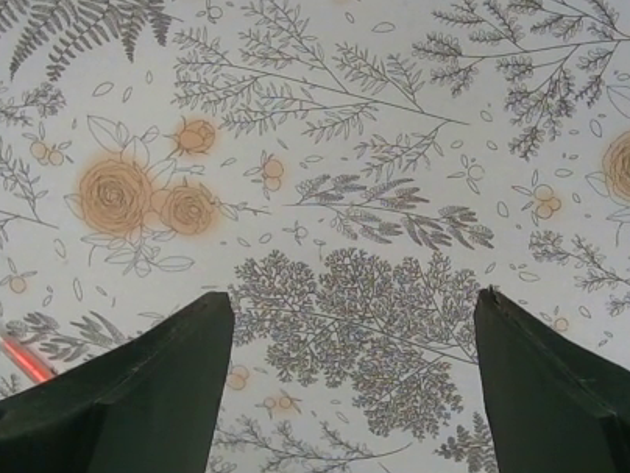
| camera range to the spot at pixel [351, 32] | 31.1 cm |
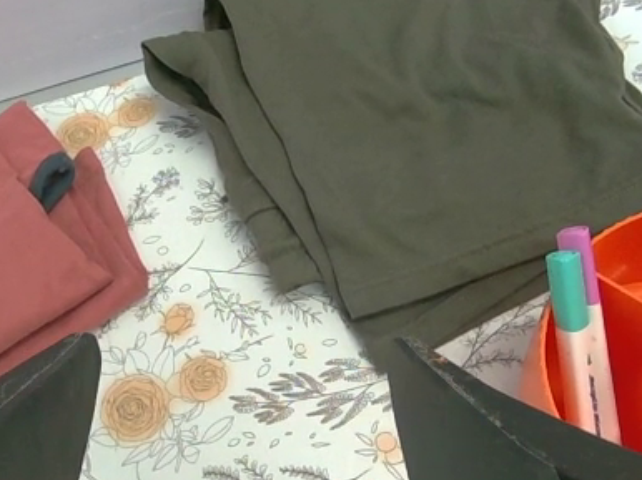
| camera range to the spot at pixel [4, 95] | 48.2 cm |
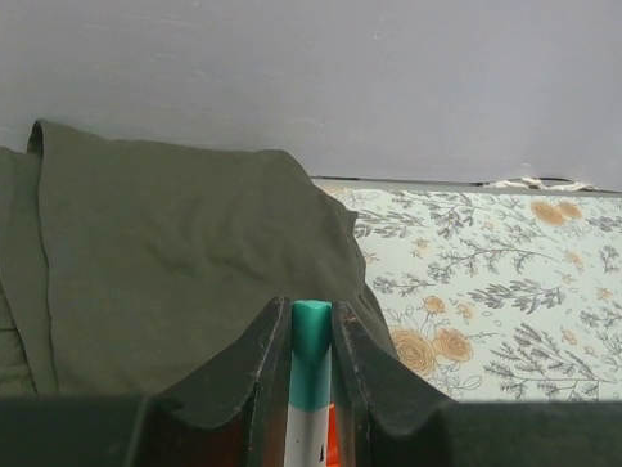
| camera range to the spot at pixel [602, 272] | 50.7 cm |
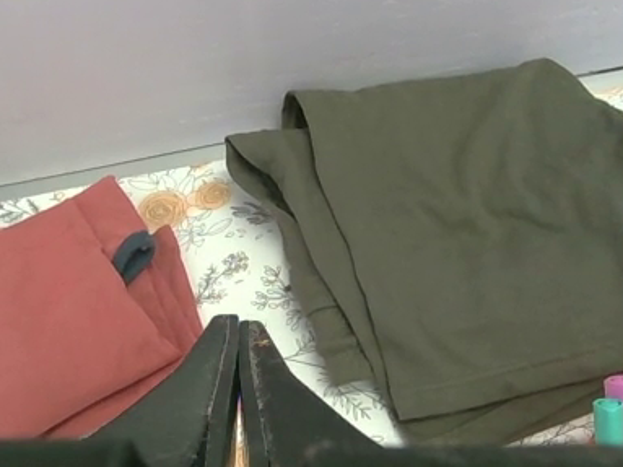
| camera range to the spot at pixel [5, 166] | 51.4 cm |
